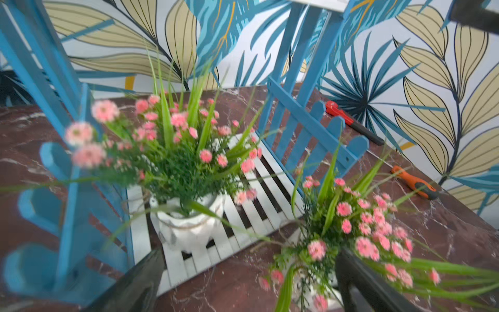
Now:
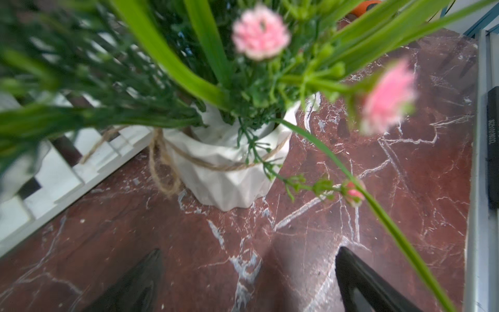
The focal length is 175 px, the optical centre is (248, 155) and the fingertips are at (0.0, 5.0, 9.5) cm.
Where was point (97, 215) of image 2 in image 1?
[231, 273]
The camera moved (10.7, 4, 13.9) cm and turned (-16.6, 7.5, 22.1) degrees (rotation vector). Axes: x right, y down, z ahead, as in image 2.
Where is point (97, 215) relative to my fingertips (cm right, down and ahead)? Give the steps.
Match in image 1: (231, 273)
Lens distortion: small
With the camera's turn undone = (231, 273) rotated by (16.6, -7.5, -22.1) degrees = (243, 213)
Shift in x = 243 - 97 = 146 px
Pixels from centre = 243 - 248 = -5 px
Depth = (focal length * move right - pixels from centre * move ahead) / shift = (175 * 10.7 - (-5) * 13.9) / 146 = (1872.5 - (-69.5)) / 146 = 1942 / 146 = 13.3 cm
Right of the camera ≈ -11.5 cm
Down from the camera ≈ 4.3 cm
Offset = (right, down, depth) - fingertips = (-11.5, 4.3, 13.3) - (0.0, 5.0, 9.5) = (-11.5, -0.7, 3.8) cm
Between the fingers? no
